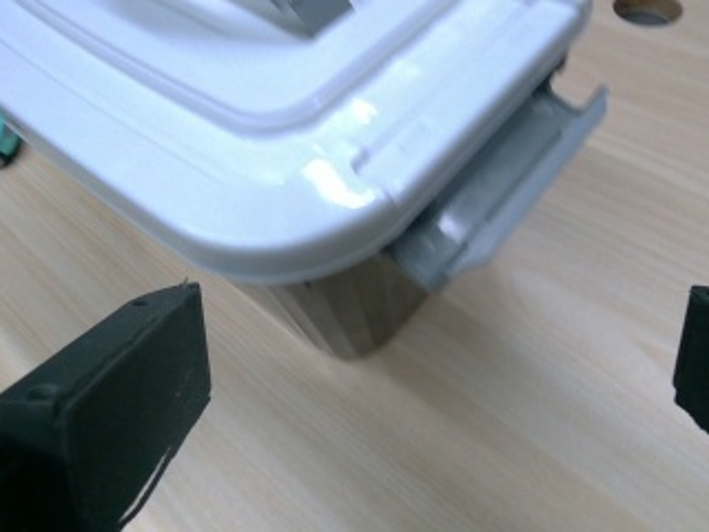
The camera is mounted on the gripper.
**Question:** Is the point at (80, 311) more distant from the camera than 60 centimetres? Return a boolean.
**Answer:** false

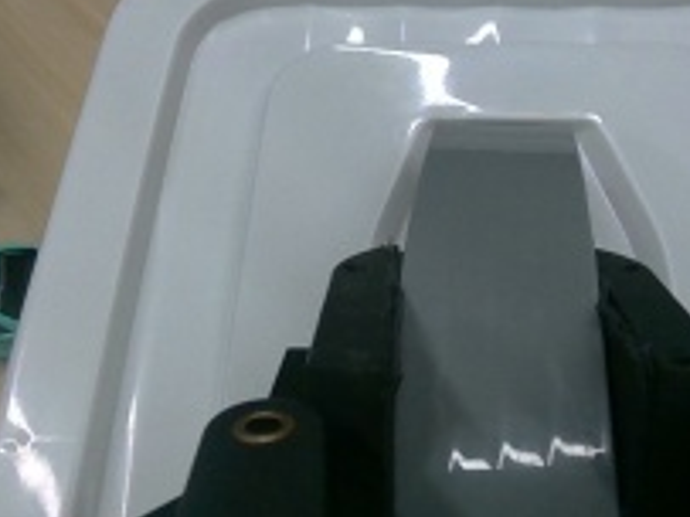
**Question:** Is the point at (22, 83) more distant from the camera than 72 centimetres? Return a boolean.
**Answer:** false

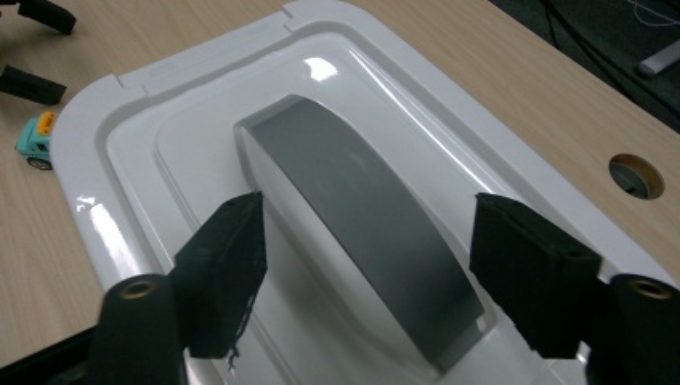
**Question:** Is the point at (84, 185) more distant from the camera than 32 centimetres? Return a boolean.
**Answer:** false

